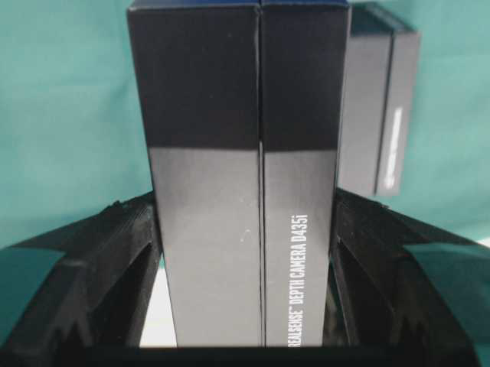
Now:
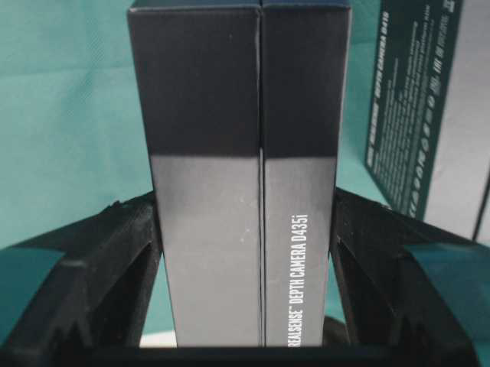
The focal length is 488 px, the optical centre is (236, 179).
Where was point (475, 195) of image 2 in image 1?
[369, 165]
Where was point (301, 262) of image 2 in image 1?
moved
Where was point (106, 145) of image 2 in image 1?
[131, 131]
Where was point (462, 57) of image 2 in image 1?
[347, 77]
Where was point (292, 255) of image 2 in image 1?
moved
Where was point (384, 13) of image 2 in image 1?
hidden
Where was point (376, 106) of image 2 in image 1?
hidden
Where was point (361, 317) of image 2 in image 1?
on the gripper
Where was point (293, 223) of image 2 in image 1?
moved
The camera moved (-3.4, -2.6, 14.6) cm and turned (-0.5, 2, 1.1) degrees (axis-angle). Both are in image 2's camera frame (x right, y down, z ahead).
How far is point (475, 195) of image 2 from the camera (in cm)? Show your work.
Match in image 1: (369, 165)
Lens distortion: small
Without the rotation = (369, 165) rotated by (0.5, -2, -1.1) degrees = (351, 159)
Shift in x = 351 - 475 = -124 px
Pixels from centre = 351 - 236 = 115 px
Depth = (focal length * move right - pixels from centre * move ahead) / shift = (488 * (-3.4) - 115 * 14.6) / (-124) = (-1659.2 - 1679) / (-124) = -3338.2 / (-124) = 26.9 cm
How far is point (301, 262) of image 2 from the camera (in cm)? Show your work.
Match in image 1: it moved, so can't triangulate
Depth by eye ~ 15.7 cm
